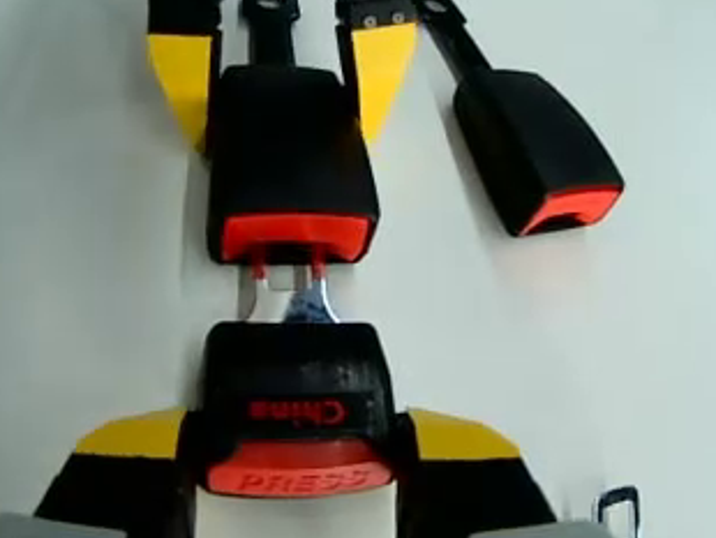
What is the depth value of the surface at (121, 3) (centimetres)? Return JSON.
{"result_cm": 20}
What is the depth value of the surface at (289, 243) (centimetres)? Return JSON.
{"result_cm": 14}
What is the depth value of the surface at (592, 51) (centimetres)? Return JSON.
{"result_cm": 27}
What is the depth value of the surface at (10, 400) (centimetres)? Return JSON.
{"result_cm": 12}
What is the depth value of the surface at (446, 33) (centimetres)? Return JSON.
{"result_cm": 23}
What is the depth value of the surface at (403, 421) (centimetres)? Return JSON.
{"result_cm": 12}
